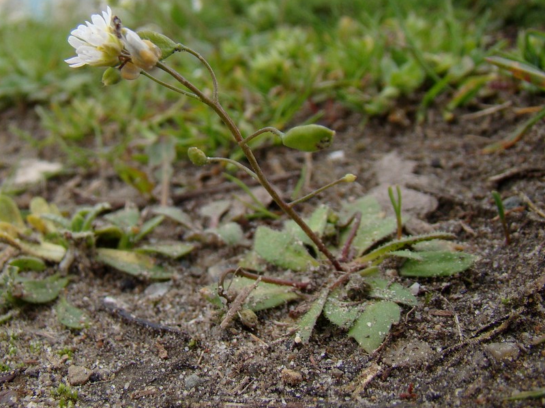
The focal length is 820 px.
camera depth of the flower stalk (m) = 0.112
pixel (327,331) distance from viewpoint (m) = 0.127
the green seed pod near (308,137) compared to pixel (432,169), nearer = green seed pod near (308,137)
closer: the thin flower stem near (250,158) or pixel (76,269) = thin flower stem near (250,158)
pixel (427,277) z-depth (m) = 0.132
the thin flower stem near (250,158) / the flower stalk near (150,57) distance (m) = 0.022
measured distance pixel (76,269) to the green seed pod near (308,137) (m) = 0.054
